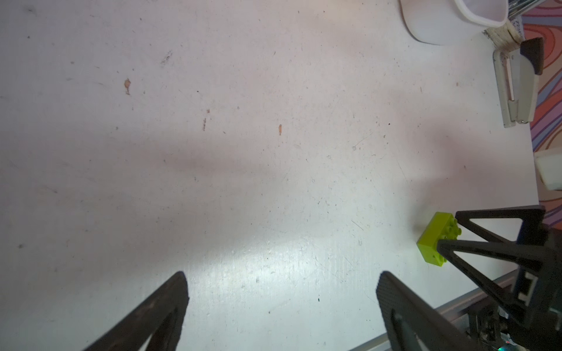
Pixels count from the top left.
[INFO] the small lime green lego at x=442, y=228 left/right from fingers: right: 21.4 centimeters
[INFO] the small lime green lego at x=442, y=228 forward separation from the fingertips along the gripper's pointing direction: 13.7 centimeters
